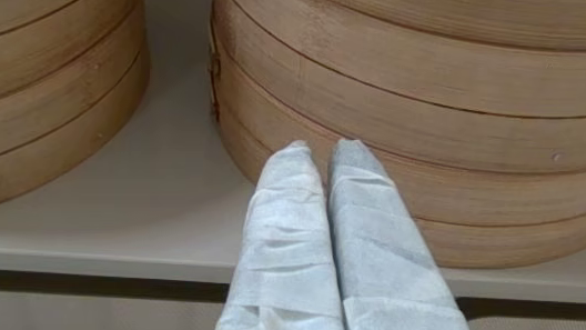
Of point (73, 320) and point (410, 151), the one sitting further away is point (73, 320).
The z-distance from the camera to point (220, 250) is 340 millimeters.
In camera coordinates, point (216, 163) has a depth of 385 millimeters.
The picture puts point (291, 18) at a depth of 291 millimeters.
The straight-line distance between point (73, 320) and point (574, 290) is 241 millimeters.
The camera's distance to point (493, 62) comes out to 262 millimeters.
